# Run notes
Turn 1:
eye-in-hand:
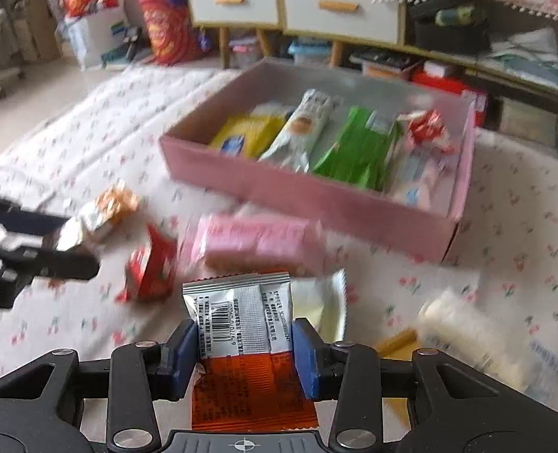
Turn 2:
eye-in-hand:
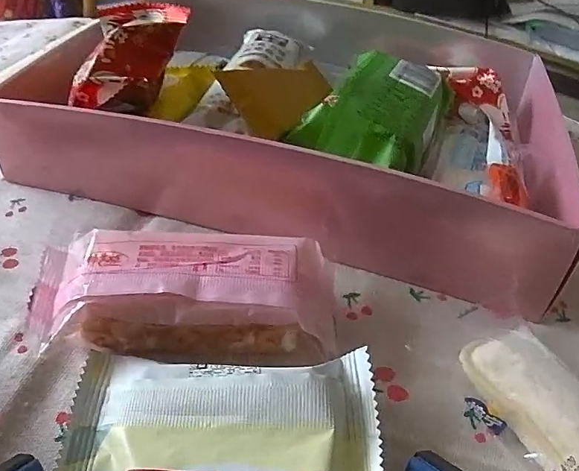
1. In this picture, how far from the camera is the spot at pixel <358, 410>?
The spot at pixel <358, 410> sits about 5.7in away.
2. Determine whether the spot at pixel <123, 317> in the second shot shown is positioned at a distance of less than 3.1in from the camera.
No.
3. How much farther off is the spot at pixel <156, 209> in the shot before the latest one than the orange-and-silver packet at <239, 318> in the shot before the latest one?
Roughly 7.4in.
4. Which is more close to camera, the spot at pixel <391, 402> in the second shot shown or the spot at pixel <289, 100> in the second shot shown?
The spot at pixel <391, 402> in the second shot shown, it seems.
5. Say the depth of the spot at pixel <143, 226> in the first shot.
The depth is 12.0in.
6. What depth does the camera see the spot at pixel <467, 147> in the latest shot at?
It's about 9.8in away.
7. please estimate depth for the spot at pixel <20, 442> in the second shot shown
Its depth is about 5.6in.
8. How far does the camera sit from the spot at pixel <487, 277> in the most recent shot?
Estimated at 7.8in.
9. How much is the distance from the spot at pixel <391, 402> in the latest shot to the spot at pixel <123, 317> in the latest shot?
About 3.4in.
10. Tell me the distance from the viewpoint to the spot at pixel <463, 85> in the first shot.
I'd say 36.4in.
